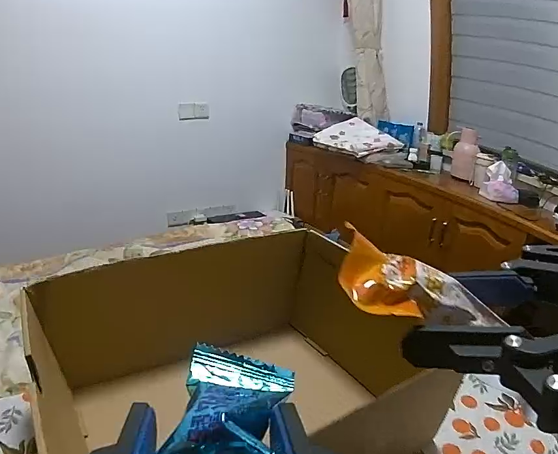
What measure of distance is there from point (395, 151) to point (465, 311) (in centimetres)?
189.6

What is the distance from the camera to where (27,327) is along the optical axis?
234mm

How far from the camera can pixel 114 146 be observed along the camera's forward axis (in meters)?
1.909

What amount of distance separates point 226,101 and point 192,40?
397mm

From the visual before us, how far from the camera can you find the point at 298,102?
7.912ft

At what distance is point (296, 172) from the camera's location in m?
2.411

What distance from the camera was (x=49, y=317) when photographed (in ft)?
1.008

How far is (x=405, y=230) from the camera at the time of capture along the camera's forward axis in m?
1.748

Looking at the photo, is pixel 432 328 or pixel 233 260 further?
pixel 233 260

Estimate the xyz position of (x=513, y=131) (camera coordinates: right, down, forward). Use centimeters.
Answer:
(112.4, -50.6, 165.2)

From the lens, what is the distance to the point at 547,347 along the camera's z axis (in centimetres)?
11.5

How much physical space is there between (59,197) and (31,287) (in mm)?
1776

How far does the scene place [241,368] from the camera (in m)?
0.131

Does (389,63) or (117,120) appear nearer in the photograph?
(117,120)

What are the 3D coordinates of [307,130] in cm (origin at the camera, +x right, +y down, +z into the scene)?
(17.6, -56.1, 229.7)

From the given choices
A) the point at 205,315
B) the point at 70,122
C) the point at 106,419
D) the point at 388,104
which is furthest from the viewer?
the point at 388,104

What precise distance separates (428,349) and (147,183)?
6.843 feet

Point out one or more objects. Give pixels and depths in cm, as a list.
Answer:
- shiny blue snack packet (219, 420): 10.2 cm
- wooden cabinet (415, 204): 168.0 cm
- orange pouch (389, 279): 17.2 cm
- open cardboard box (167, 283): 37.0 cm
